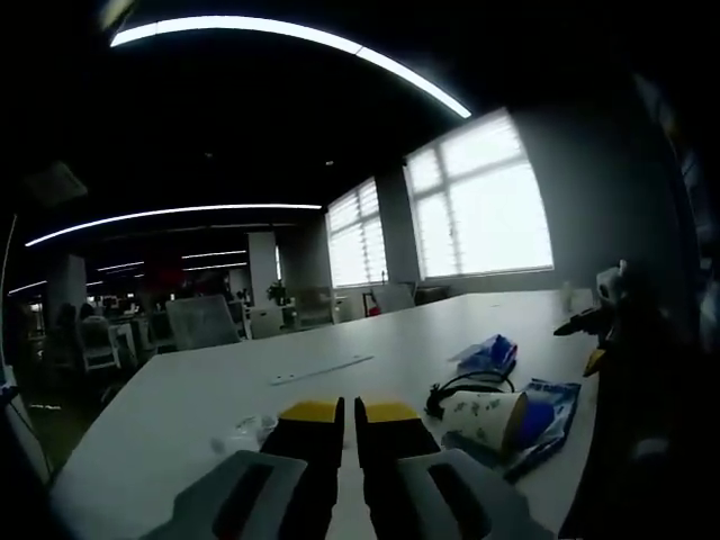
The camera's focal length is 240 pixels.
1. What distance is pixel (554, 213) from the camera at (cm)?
161.9 centimetres
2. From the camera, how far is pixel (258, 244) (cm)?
471.7 centimetres
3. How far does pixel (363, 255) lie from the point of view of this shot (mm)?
4264 millimetres
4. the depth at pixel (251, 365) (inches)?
26.3 inches
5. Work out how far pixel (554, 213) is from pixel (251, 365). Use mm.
2577 millimetres
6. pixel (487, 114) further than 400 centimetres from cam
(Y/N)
N
